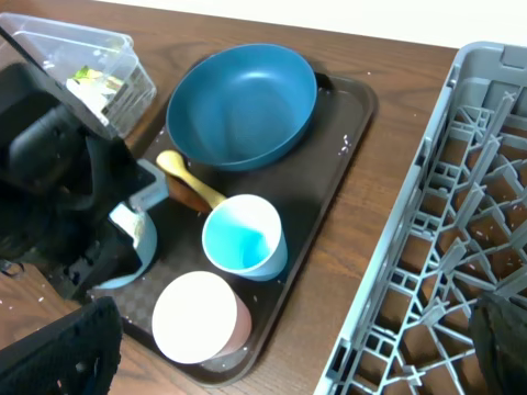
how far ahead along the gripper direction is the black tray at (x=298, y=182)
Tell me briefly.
33.8 centimetres from the fingertips.
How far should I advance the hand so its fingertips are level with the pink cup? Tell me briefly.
Around 16.8 centimetres to go.
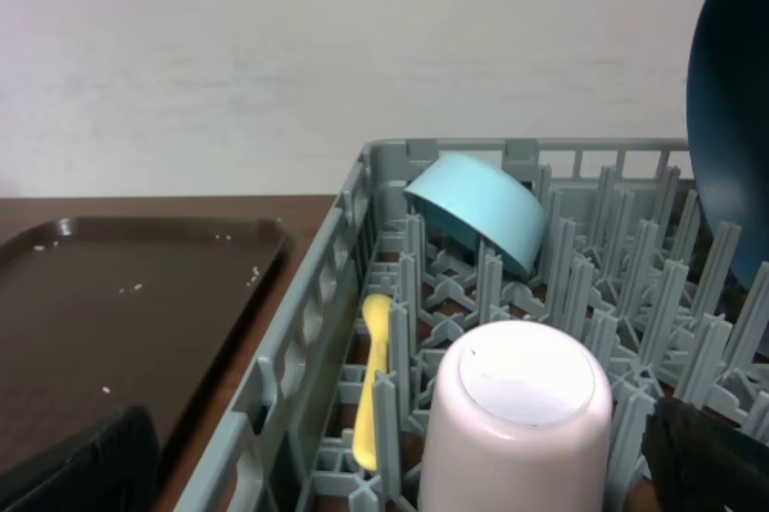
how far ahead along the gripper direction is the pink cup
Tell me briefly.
4.4 centimetres from the fingertips.
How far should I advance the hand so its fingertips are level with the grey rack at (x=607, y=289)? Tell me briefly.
Around 29.0 centimetres to go.
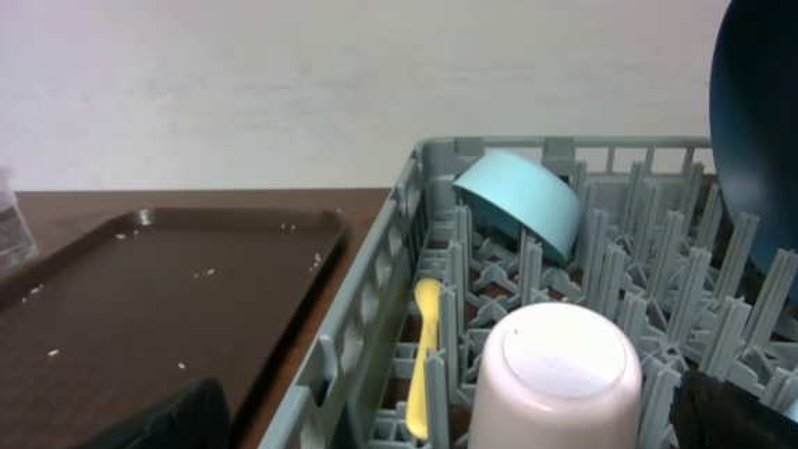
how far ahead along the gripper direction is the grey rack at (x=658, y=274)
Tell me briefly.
25.8 centimetres from the fingertips.
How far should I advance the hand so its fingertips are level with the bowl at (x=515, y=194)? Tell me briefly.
Around 25.8 centimetres to go.
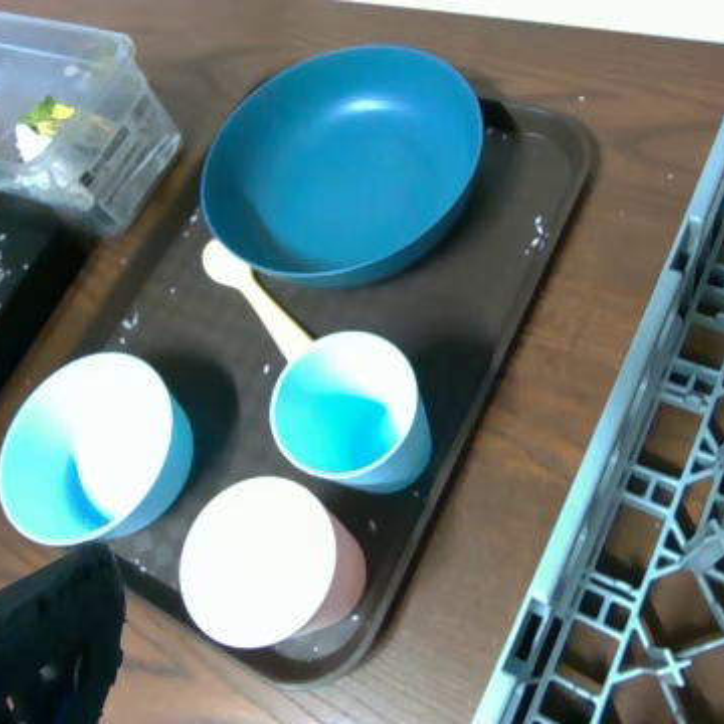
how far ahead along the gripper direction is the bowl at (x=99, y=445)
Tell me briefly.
30.8 centimetres from the fingertips.
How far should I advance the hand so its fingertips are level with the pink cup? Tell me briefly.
Around 16.5 centimetres to go.
